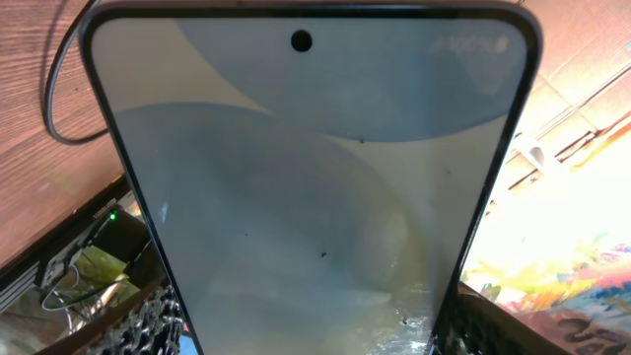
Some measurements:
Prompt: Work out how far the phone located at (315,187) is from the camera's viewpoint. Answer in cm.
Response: 7

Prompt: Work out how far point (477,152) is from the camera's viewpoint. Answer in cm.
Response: 6

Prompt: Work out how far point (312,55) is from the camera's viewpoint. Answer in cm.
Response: 5

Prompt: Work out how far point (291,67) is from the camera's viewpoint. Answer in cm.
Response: 5

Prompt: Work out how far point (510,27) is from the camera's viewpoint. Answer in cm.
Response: 5

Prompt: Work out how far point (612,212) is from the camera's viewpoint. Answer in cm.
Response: 96

